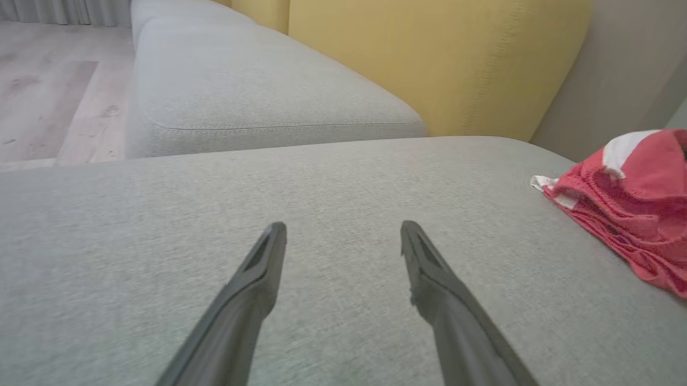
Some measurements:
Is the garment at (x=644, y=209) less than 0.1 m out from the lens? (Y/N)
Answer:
N
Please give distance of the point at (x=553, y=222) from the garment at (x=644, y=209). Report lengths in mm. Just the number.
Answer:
72
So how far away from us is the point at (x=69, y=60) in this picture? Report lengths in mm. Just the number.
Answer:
1613
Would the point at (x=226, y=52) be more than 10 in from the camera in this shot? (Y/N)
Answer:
Y
